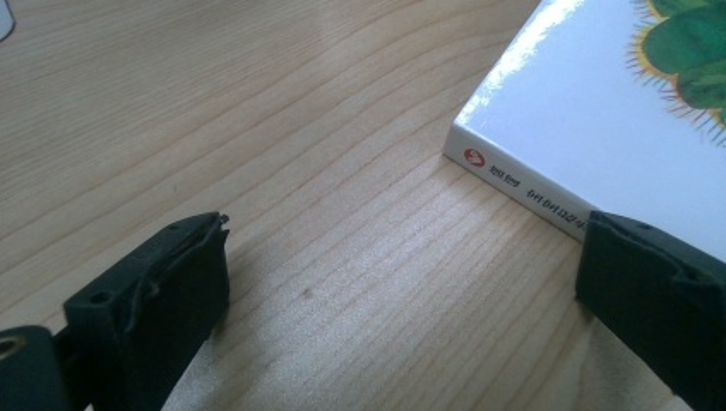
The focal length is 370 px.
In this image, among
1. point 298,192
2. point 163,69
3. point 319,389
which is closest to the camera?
point 319,389

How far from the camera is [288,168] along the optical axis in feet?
0.38

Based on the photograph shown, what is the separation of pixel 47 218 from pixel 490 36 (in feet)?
0.53

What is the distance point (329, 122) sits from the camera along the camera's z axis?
0.406 ft

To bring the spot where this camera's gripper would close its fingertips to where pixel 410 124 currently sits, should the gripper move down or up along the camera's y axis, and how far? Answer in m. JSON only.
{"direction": "up", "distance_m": 0.034}

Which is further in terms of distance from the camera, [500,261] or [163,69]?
[163,69]

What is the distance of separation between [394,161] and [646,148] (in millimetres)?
70

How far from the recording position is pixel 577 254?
10.5 centimetres

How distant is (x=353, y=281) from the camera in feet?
0.33

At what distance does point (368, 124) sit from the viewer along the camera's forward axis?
124mm

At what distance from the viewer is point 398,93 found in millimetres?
129

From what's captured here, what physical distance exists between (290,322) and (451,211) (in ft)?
0.18

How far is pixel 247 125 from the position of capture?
123 millimetres

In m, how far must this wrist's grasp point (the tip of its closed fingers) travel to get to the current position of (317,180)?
0.03

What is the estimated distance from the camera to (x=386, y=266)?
103mm

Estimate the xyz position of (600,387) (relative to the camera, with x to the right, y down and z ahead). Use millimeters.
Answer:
(58, 45, 90)

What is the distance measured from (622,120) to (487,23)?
67 mm

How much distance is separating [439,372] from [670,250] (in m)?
0.06

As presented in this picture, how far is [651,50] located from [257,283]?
0.13 m

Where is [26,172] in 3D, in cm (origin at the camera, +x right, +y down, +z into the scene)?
(-10.5, -1.0, 11.5)

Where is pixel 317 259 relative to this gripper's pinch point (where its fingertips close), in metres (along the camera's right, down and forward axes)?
(-0.022, 0.008, -0.010)

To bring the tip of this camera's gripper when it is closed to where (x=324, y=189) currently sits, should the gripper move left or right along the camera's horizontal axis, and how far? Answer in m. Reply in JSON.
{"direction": "left", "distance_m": 0.022}

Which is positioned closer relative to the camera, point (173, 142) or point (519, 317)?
point (519, 317)

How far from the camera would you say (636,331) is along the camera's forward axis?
7.2cm

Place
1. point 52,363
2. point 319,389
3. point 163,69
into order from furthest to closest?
point 163,69 → point 319,389 → point 52,363

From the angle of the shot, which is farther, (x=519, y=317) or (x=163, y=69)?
(x=163, y=69)

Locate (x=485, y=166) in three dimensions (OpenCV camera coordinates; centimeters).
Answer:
(3.6, -1.1, 11.0)
